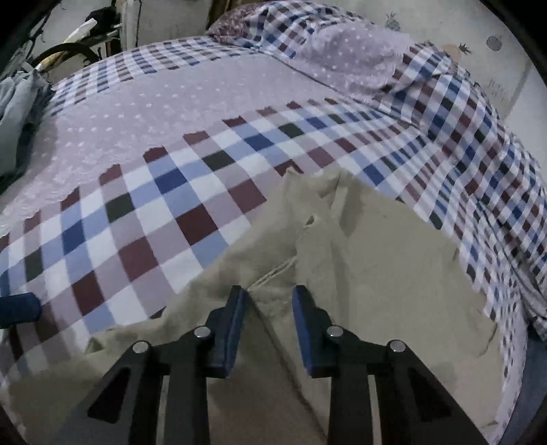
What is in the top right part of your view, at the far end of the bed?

A checked pillow

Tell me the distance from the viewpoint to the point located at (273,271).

It's roughly 6.5 in from the lens.

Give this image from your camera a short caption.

Gripper over khaki clothing on a checked bed

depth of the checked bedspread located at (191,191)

Roughly 8.4 in from the viewpoint.

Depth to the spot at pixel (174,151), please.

The spot at pixel (174,151) sits about 9.3 in away.

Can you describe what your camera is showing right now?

A black two-fingered gripper is held over a khaki garment lying on a bed with a checked and plain mauve cover, with a matching pillow behind it.

